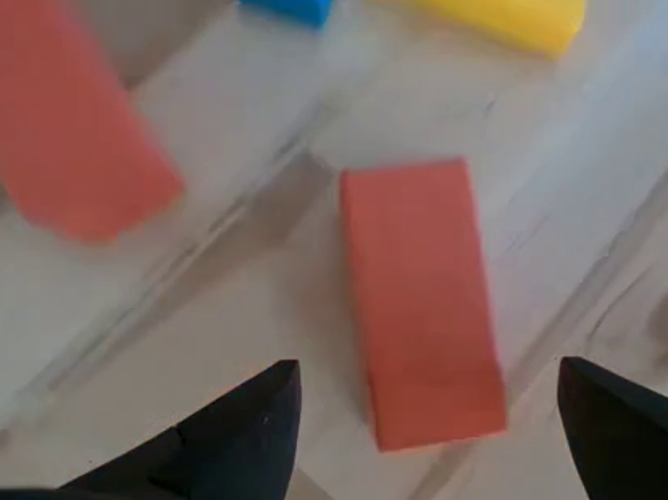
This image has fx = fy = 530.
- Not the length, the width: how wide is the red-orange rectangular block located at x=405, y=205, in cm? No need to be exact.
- 3 cm
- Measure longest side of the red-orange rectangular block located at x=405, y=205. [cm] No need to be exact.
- 6 cm
